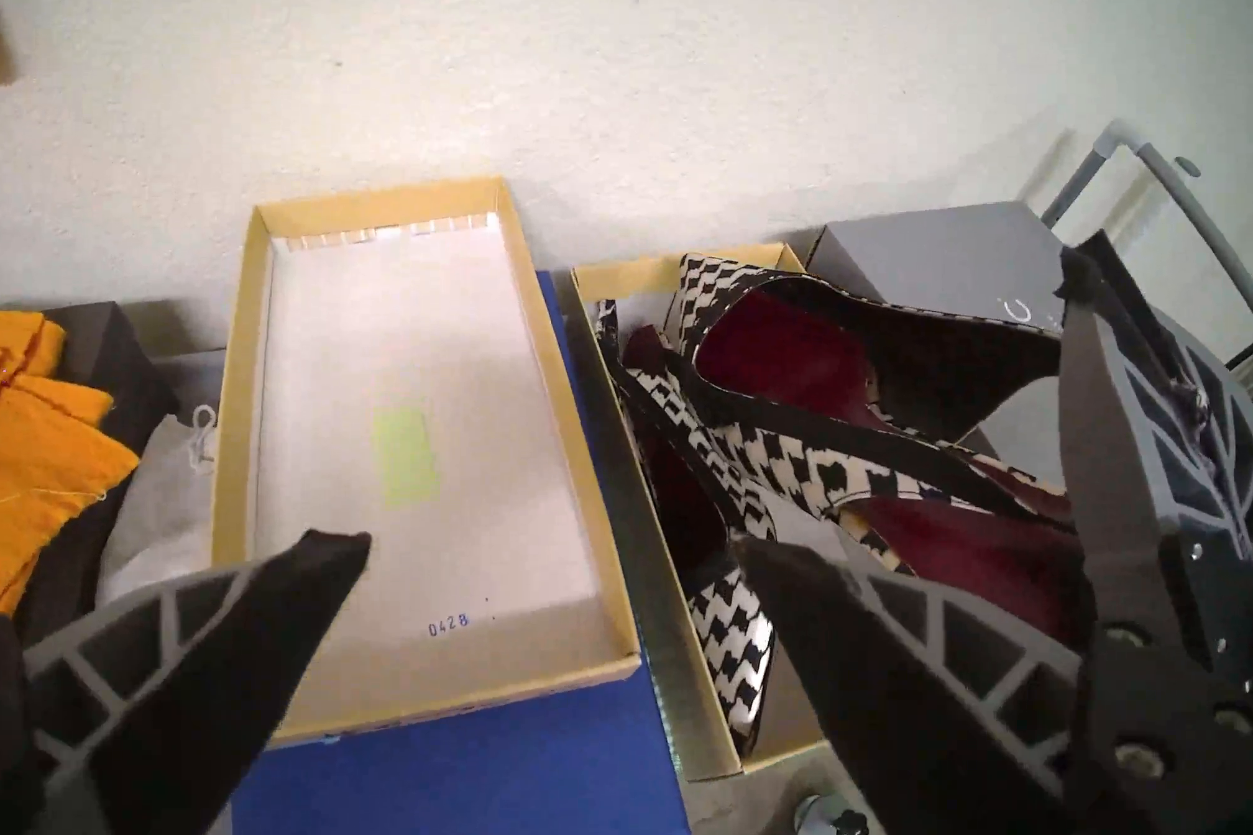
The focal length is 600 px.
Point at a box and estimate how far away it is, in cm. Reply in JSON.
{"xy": [396, 389], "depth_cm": 30.6}
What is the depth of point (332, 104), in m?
0.31
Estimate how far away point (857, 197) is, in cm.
43.7
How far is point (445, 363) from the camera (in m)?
0.32
